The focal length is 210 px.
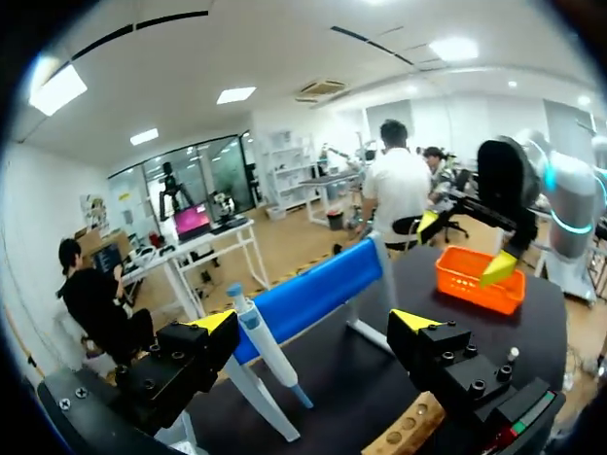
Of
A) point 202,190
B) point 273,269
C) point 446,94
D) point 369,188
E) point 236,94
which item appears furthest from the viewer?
point 202,190

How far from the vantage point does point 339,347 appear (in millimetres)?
419

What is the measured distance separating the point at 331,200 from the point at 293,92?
2707 millimetres

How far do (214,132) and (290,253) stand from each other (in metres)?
4.36

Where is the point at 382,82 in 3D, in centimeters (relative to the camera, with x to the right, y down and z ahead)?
(152.5, -291.6, 313.2)

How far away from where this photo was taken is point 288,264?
7.967 ft

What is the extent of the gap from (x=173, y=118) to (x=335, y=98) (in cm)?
355.3

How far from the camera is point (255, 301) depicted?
229 mm

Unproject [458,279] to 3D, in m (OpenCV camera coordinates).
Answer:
(0.414, 0.135, 0.426)

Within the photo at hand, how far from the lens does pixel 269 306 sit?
23.3cm

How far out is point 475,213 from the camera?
0.631 ft

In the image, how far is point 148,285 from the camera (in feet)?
8.32

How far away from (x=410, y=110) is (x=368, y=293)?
18.544ft

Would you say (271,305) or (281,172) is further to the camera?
(281,172)

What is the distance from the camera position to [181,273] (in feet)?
4.62

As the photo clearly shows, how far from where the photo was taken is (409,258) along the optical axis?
2.292 ft

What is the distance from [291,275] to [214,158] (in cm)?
444.1

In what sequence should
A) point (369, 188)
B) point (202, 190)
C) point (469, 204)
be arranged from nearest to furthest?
point (469, 204)
point (369, 188)
point (202, 190)

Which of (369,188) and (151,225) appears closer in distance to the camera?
(369,188)

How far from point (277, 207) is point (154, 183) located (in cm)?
341.5

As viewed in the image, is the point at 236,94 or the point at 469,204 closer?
the point at 469,204

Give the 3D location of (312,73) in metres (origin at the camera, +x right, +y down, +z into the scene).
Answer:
(0.124, -2.563, 2.725)

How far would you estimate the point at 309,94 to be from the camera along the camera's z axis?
385.2cm
